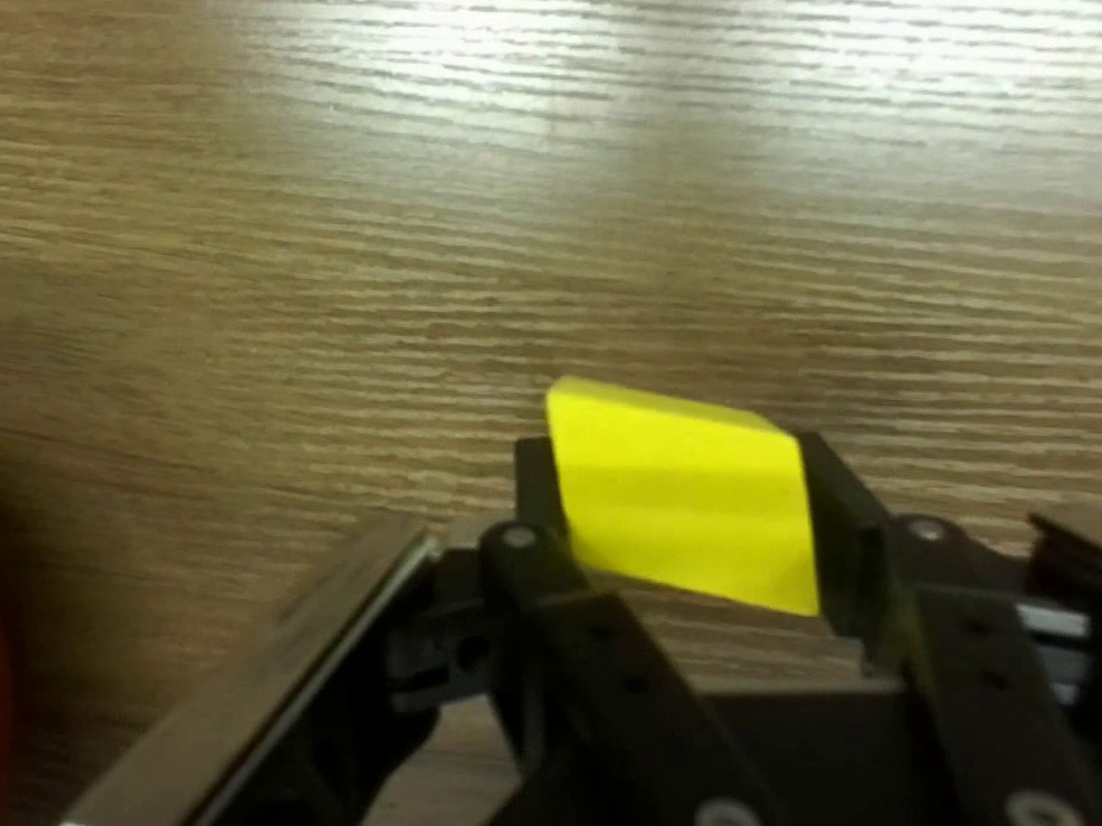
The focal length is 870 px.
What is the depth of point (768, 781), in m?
0.081
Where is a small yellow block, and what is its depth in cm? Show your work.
Pixel: (688, 495)
Edges: (556, 470), (810, 520)
Size in pixels = sqrt((810 - 556)^2 + (520 - 470)^2) = 259 px
Physical size: about 4.3 cm
Depth = focal length * physical size / size in pixels = 870 * 4.3 / 259 = 14.4 cm
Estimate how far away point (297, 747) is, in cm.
8.7
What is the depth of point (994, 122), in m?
0.171
